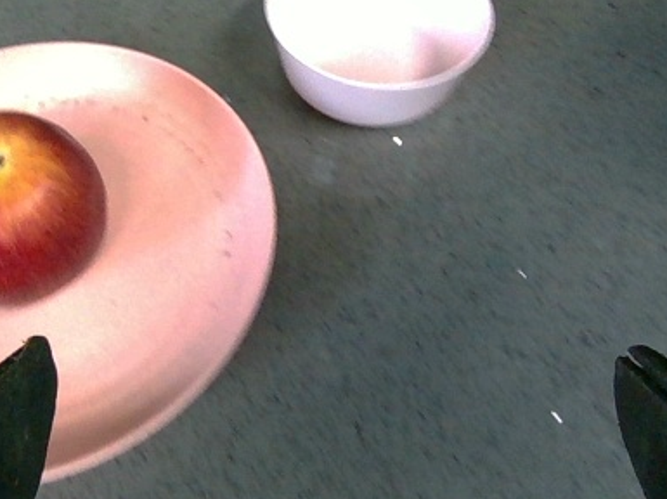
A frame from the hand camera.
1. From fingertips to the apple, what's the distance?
19.3 centimetres
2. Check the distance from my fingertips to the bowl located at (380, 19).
34.1 centimetres
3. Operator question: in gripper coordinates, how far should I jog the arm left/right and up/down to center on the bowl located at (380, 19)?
5.9 centimetres to the right and 3.1 centimetres down
